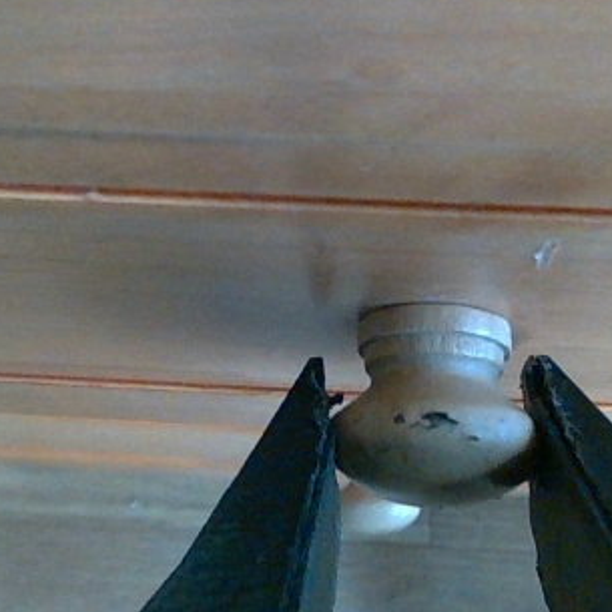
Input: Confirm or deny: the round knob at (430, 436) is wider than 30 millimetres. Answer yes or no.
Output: No.
